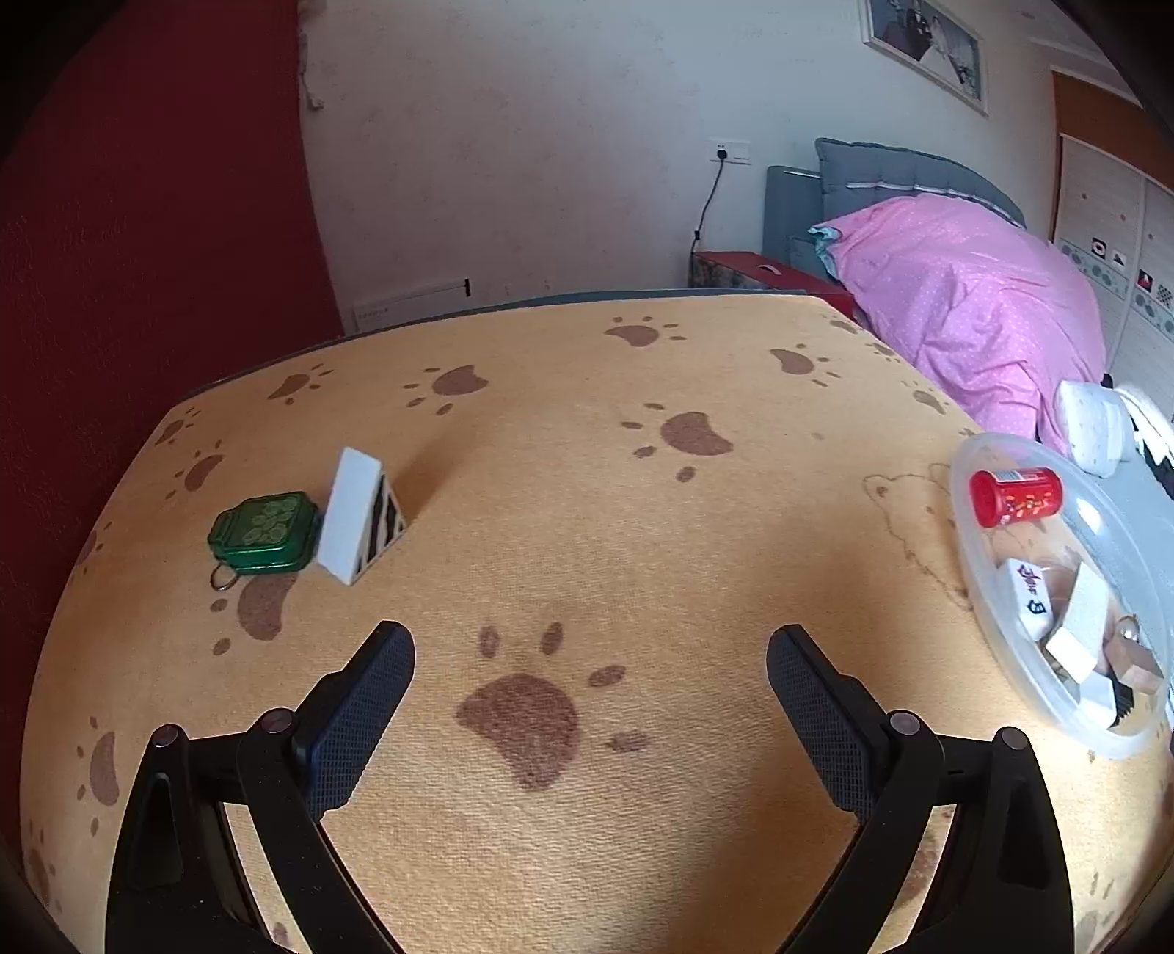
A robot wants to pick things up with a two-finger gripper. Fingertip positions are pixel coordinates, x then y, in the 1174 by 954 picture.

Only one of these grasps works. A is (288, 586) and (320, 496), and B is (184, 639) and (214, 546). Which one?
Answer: A

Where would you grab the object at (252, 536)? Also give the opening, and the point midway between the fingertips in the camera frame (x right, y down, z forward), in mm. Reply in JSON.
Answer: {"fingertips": [[222, 605], [269, 492]], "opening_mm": 80, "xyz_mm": [-185, 24, 193]}

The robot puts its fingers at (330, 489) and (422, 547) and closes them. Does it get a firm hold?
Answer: Yes

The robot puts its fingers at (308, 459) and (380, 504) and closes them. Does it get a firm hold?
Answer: No

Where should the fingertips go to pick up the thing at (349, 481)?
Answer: [[318, 512], [412, 536]]

